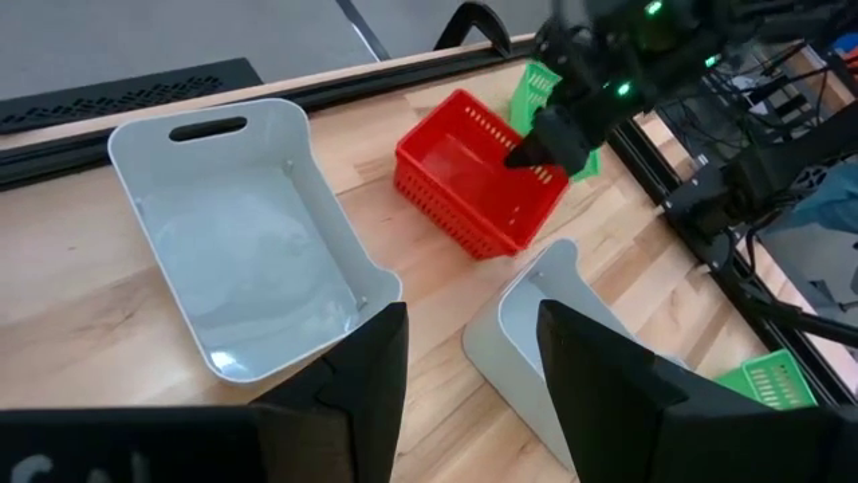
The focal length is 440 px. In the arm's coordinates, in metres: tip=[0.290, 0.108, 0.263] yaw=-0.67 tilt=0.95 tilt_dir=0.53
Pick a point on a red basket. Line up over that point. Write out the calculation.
Red basket: pixel (489, 201)
Going straight down, the gripper lands at: (282, 432)
Error right in the picture ~ 0.188 m
Error up in the picture ~ 0.254 m
Picture right, in the arm's axes = (cos(yaw), sin(yaw)) = (cos(-0.67), sin(-0.67)) = (0.784, -0.621)
Picture up, in the arm's axes = (-sin(yaw), cos(yaw)) = (0.621, 0.784)
Move = error right * picture right + error up * picture up = 0.188 * (0.784, -0.621) + 0.254 * (0.621, 0.784) = (0.305, 0.082) m
New position = tip + move = (0.290, 0.108) + (0.305, 0.082) = (0.595, 0.190) m
Distance to move = sqrt(0.305**2 + 0.082**2) = 0.316 m
Lined up before the move (within 0.02 m)? 0.316 >= 0.02, so no
